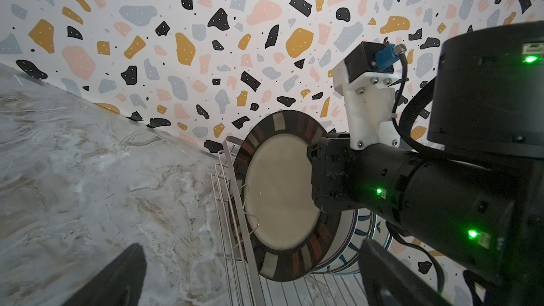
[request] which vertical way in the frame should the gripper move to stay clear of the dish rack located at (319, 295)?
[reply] up
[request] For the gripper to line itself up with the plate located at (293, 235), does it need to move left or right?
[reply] right
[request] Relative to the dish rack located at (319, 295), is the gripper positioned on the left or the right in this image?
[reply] left
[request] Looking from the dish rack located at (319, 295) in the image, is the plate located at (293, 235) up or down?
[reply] up
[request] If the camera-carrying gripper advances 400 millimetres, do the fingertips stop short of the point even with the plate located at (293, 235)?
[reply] nope
